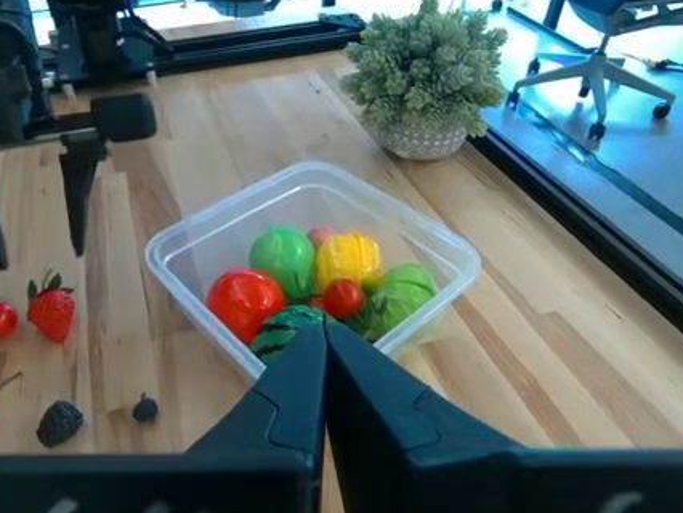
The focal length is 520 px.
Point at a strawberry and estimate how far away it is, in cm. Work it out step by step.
Position in the image: (50, 308)
Edge pixels: (29, 306), (74, 306)
Size in pixels = 74 - 29 = 45 px
Real size ≈ 3.1 cm
Distance from the camera = focal length × real size / size in pixels = 520 × 3.1 / 45 = 35.8 cm
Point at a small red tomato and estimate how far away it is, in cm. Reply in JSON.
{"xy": [342, 295], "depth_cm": 34.4}
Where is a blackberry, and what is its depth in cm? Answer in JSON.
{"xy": [61, 424], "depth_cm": 31.7}
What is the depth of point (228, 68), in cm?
72.9
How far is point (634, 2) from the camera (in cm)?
215.8
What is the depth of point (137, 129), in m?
0.353
